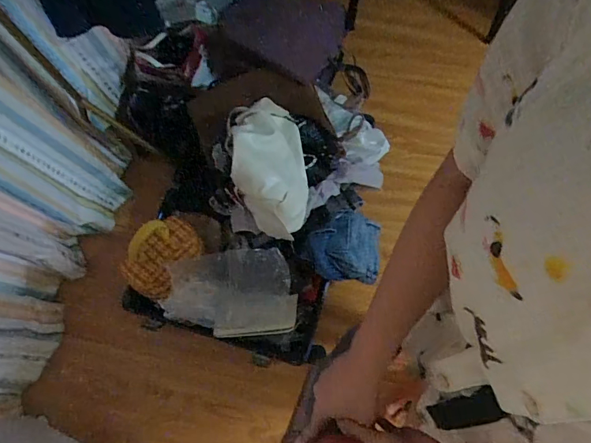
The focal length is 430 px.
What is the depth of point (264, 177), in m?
1.018
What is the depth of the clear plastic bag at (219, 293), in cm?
117.0
